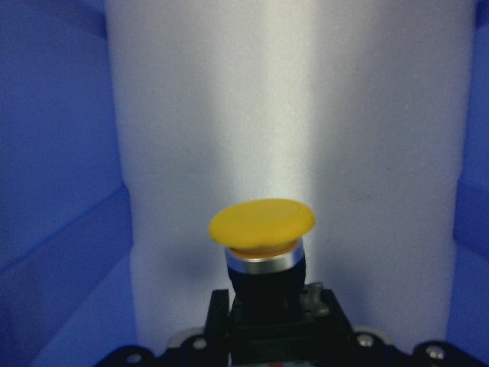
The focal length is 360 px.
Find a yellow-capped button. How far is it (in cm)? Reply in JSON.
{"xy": [263, 225], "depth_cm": 14.4}
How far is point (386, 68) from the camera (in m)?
0.17
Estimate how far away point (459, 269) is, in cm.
18.9
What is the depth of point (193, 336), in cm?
11.7
